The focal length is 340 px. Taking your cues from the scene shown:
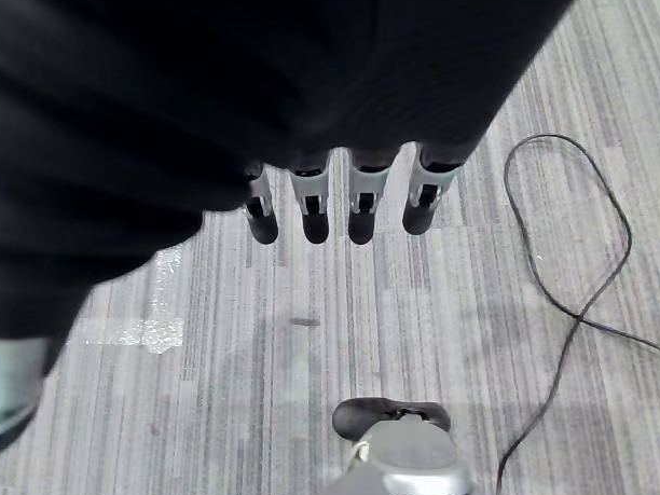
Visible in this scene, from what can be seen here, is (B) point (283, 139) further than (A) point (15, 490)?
No

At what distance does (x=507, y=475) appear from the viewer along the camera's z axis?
0.508 metres

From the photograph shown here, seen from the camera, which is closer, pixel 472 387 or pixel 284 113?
pixel 284 113

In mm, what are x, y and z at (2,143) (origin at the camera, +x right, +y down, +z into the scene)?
(-65, -21, 65)

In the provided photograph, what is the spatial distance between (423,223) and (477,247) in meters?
0.454

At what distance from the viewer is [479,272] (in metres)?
0.584

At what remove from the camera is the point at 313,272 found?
1.986 feet

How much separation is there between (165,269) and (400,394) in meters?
0.490

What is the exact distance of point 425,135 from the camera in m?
0.086

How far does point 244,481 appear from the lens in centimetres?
54.7

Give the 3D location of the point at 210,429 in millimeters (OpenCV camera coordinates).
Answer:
(-210, 322, 572)

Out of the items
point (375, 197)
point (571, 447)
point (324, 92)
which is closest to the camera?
point (324, 92)

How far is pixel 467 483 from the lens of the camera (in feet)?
0.940

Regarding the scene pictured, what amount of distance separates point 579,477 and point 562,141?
0.540m

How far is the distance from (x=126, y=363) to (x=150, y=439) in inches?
5.71

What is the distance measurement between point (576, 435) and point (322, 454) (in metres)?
0.386

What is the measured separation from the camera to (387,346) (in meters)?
0.564

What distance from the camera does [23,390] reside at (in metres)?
0.120

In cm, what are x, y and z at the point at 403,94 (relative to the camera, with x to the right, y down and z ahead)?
(1.4, -3.0, 6.9)

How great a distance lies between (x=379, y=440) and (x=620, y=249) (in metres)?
0.521

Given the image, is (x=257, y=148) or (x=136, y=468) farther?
(x=136, y=468)

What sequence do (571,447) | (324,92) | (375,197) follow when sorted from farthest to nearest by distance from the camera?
(571,447) > (375,197) > (324,92)

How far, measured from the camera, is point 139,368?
613 millimetres
